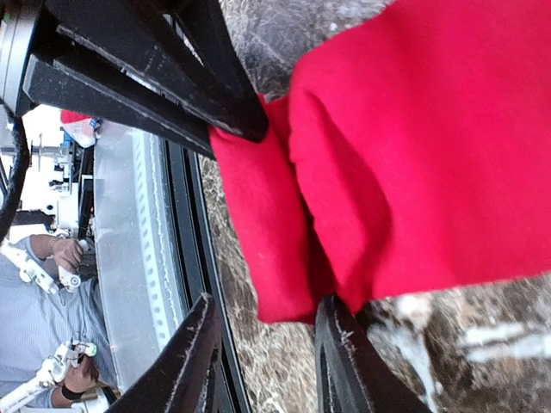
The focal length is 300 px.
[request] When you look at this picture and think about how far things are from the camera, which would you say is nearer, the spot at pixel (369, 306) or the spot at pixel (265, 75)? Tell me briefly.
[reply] Looks like the spot at pixel (369, 306).
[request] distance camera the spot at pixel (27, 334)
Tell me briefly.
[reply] 67.5 cm, roughly.
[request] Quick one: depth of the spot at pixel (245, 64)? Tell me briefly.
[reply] Depth: 13.0 cm.
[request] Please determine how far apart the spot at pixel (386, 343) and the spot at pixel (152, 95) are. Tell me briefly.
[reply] Straight line: 10.1 cm.
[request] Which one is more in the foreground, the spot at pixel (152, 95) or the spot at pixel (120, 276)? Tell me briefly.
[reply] The spot at pixel (152, 95) is in front.
